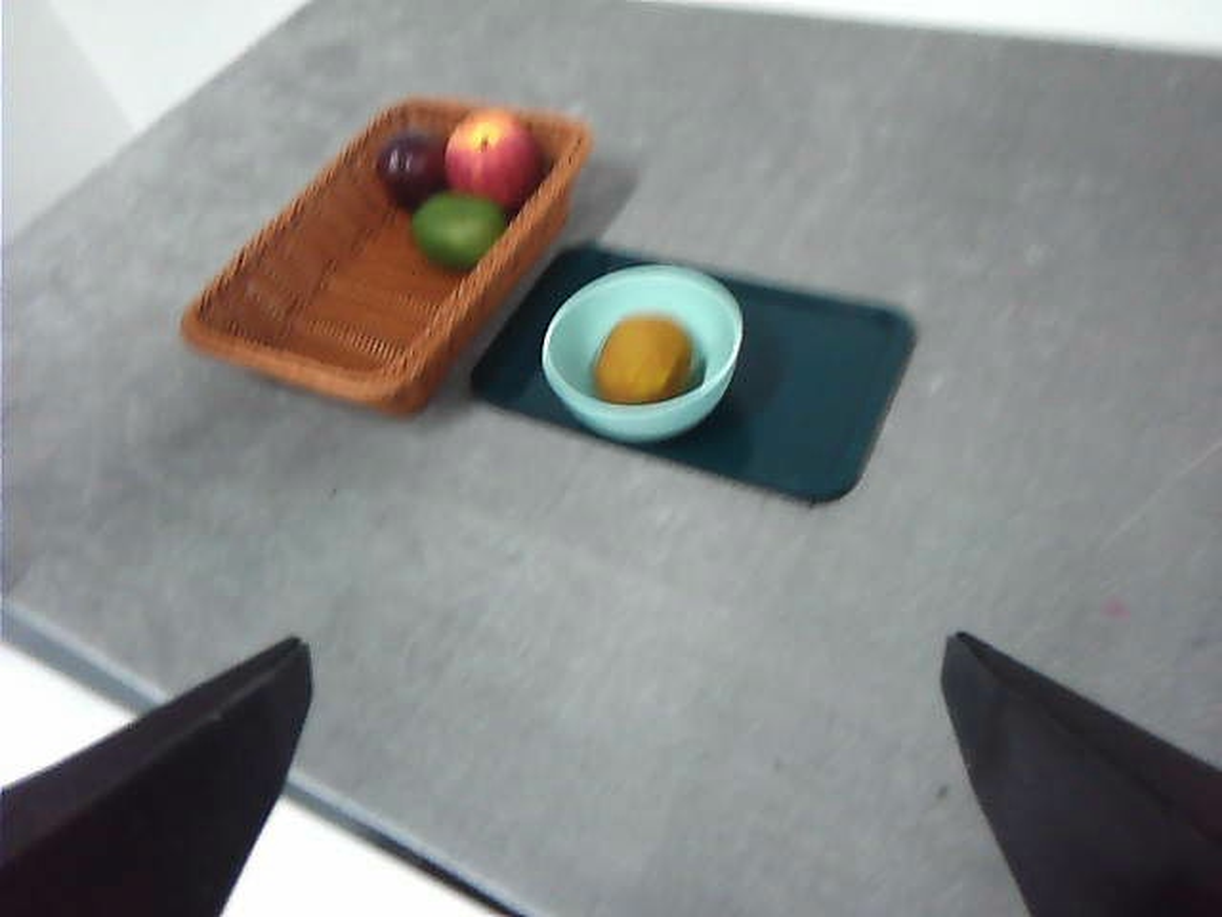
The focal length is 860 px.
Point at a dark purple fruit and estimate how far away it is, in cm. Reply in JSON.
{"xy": [407, 167], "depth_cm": 64.9}
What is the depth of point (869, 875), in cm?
38.2
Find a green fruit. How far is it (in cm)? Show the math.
Pixel: (461, 228)
Opposite edges: (428, 256), (481, 198)
Size in the image = sqrt((481 - 428)^2 + (256 - 198)^2) = 79 px
Actual size: about 5.6 cm
Distance = focal length * actual size / size in the image = 860 * 5.6 / 79 = 61.0 cm
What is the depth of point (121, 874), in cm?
8.4
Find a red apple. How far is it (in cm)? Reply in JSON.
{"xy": [495, 157], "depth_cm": 61.9}
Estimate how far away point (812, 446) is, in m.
0.517
